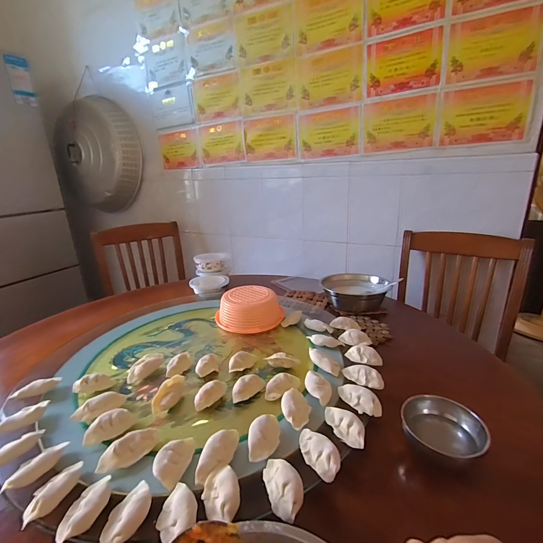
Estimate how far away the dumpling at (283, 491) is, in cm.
36.1
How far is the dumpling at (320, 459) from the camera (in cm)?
40.3
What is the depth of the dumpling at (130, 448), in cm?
41.3
